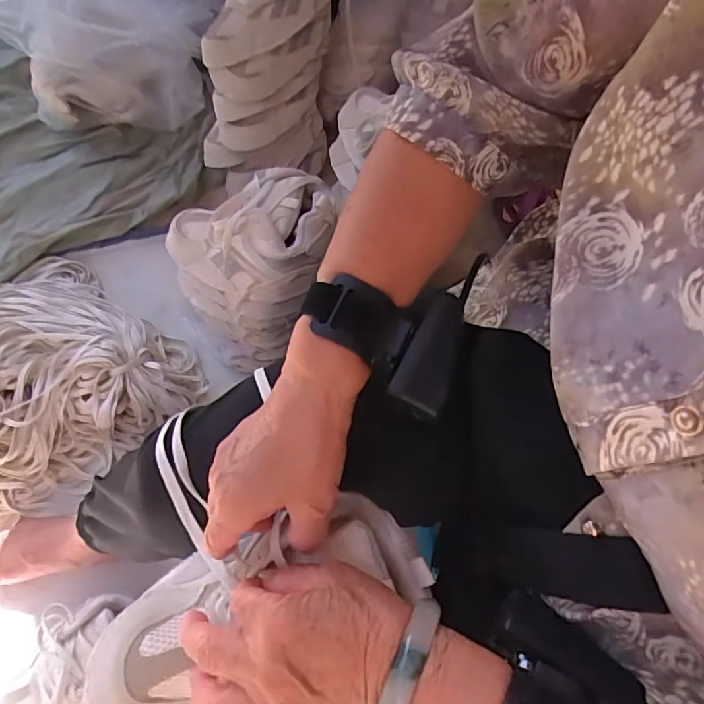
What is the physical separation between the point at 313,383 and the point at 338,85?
77.8cm

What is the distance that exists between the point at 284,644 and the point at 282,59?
76.7cm

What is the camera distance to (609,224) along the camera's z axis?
0.22m

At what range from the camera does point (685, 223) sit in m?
0.19

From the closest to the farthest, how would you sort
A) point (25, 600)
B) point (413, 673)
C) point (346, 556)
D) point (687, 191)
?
point (687, 191)
point (413, 673)
point (346, 556)
point (25, 600)

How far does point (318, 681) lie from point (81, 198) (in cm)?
90.4

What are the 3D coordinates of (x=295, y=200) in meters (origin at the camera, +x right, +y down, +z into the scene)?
(-0.058, -0.155, 0.524)

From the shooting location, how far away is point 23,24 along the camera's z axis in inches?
33.08

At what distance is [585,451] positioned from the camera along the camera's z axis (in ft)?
0.71

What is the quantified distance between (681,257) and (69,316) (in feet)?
2.57

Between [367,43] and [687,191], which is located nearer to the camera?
[687,191]

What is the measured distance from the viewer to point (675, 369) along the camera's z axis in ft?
0.64

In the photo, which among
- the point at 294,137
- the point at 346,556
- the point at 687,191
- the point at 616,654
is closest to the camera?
the point at 687,191

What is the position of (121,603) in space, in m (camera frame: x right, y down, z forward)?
(-0.275, 0.296, 0.637)

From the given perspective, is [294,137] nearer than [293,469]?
No

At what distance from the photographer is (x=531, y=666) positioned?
27.6 cm

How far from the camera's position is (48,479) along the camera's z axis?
0.75 m

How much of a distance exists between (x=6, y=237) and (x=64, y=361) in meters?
0.30

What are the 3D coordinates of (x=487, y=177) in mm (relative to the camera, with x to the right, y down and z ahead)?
(75, -98, 288)

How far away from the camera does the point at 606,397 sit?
0.682 ft

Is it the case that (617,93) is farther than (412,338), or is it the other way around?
(412,338)

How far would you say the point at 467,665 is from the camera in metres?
0.26

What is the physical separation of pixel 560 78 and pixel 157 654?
0.38 metres
